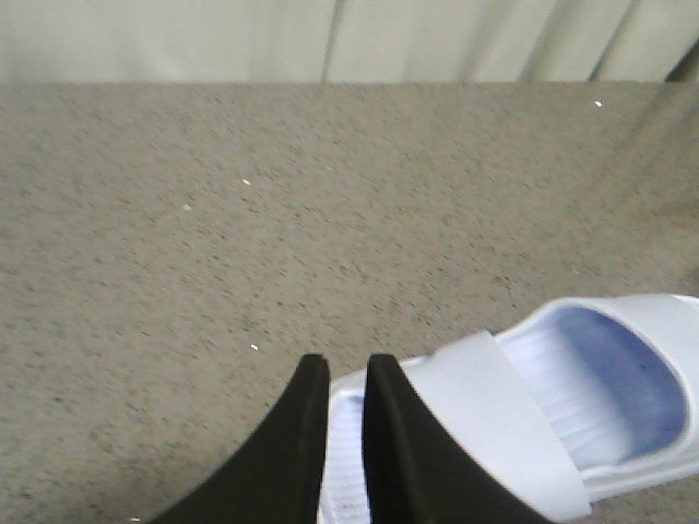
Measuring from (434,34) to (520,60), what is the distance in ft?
0.454

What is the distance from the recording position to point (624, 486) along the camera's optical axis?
26.6 cm

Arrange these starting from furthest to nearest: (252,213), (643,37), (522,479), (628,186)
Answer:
(643,37), (628,186), (252,213), (522,479)

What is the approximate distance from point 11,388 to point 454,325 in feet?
0.837

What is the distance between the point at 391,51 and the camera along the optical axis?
518 millimetres

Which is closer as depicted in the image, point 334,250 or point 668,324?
point 668,324

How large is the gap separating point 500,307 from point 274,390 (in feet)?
0.596

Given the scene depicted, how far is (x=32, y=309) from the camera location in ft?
0.931

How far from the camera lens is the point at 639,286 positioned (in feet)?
1.504

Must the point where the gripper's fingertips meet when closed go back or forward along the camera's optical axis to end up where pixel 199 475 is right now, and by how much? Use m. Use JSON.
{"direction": "forward", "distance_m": 0.139}

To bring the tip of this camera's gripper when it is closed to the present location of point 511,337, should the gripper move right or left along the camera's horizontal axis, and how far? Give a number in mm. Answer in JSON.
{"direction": "right", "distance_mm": 93}

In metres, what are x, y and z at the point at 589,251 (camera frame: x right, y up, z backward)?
(0.207, -0.010, -0.470)

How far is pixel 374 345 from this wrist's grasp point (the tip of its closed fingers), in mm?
221

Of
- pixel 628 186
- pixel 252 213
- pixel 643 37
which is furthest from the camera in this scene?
pixel 643 37

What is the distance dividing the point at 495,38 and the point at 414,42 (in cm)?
10.4

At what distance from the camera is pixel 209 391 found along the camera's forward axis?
28.3cm

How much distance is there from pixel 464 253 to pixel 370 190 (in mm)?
90

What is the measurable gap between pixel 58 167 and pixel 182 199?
0.259 feet

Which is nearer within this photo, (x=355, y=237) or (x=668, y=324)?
(x=668, y=324)

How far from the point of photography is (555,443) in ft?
0.833

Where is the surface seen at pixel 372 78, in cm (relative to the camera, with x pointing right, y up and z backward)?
(2.3, 16.1, -53.4)

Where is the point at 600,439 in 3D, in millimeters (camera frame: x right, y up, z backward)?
(129, -103, -281)

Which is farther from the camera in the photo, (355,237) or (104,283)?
(355,237)

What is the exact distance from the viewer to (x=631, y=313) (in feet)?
0.958

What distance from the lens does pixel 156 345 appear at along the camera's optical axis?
0.291m

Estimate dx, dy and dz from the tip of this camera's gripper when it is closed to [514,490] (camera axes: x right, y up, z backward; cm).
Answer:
(7.3, -7.7, -12.2)

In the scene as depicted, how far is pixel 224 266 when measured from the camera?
339 mm
